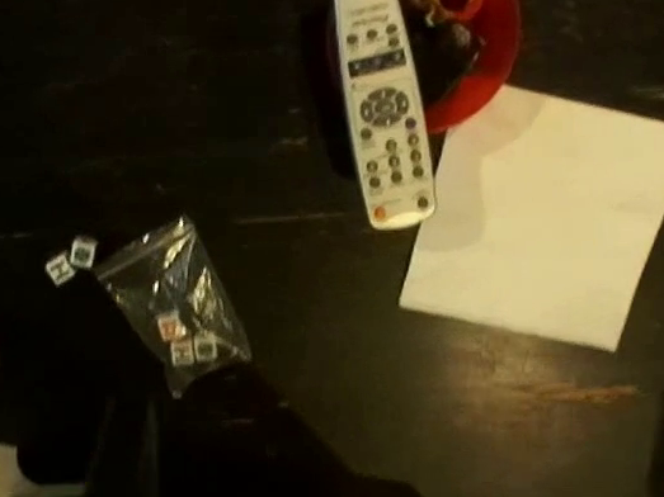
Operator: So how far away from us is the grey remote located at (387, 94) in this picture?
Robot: roughly 58.6 centimeters
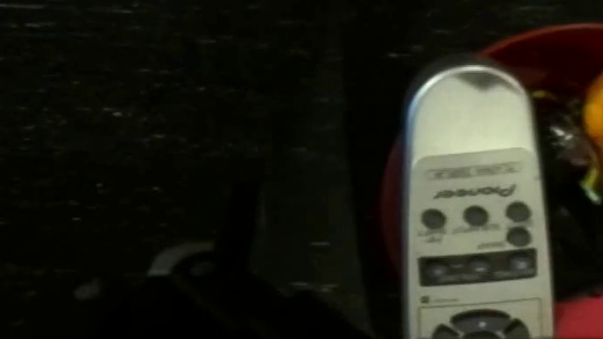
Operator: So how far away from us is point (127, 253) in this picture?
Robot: roughly 28.3 centimeters
